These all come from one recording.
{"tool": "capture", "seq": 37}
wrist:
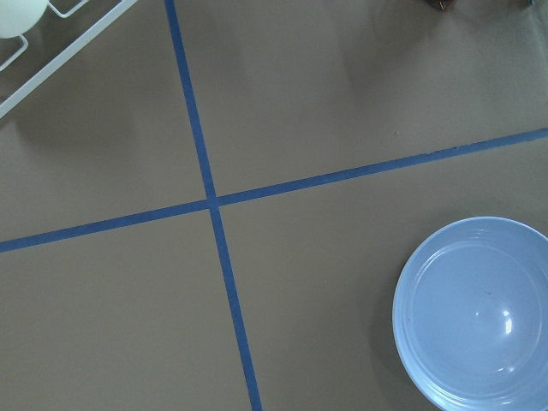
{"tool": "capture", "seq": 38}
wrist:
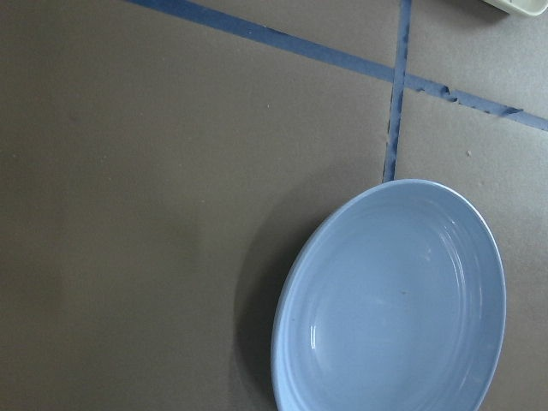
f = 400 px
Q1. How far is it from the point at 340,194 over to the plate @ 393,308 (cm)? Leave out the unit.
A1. 9.4

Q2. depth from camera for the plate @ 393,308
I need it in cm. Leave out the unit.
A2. 28.6

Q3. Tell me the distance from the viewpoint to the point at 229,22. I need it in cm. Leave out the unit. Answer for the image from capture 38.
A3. 22.3

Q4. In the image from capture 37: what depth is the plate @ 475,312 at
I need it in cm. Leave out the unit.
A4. 40.6

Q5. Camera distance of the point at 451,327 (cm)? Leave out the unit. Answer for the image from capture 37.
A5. 40.5

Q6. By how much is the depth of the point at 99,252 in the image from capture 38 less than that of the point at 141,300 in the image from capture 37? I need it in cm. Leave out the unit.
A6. 18.6

